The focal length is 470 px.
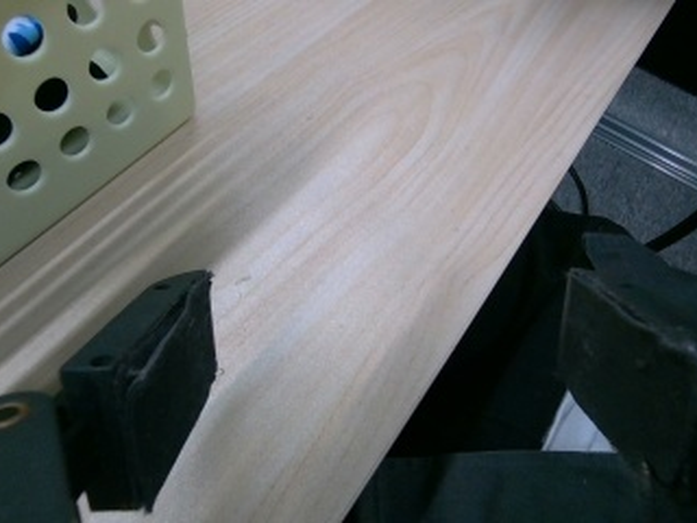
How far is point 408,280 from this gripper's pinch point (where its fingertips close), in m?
0.029

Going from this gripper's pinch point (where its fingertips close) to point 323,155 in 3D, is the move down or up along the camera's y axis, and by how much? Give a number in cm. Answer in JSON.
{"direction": "up", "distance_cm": 4.4}

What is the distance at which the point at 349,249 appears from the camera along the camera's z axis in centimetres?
14.4

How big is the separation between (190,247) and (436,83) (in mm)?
116

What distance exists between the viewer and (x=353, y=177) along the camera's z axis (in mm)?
158

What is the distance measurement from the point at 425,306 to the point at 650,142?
135.9 centimetres

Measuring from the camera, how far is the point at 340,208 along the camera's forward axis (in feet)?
0.497

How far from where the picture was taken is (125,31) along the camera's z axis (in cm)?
11.6

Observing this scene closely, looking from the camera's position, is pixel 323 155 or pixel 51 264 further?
pixel 323 155

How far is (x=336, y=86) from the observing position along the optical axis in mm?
180

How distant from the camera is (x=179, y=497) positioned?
10.6 cm

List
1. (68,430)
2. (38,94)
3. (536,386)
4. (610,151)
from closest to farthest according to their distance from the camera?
(68,430)
(38,94)
(536,386)
(610,151)

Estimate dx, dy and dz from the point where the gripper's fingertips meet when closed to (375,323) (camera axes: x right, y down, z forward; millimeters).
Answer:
(-2, 10, 20)

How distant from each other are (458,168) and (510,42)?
83 millimetres

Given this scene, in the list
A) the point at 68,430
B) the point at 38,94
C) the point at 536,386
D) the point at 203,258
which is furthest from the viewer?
the point at 536,386

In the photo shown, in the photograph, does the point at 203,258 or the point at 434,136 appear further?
the point at 434,136

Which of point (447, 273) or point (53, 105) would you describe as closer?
point (53, 105)

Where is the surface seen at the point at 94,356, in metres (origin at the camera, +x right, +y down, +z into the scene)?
(-0.035, 0.013, 0.065)

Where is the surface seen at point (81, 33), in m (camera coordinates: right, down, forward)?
(-0.060, -0.051, 0.106)

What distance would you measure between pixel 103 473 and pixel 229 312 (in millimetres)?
66

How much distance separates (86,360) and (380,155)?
0.121 meters

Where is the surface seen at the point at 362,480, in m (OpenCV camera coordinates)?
(0.003, 0.052, 0.113)

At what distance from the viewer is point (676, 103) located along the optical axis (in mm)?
1310

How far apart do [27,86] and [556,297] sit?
0.771 feet

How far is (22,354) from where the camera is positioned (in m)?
0.117

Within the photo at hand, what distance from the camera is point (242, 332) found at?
5.01 inches

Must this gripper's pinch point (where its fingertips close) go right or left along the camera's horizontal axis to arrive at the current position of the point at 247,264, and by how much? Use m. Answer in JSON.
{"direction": "left", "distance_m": 0.040}
